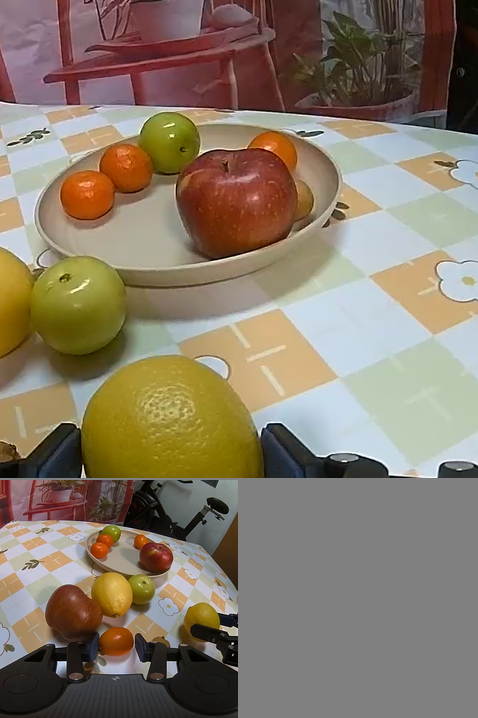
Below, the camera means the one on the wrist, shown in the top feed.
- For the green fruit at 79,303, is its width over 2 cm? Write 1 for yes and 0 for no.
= 1
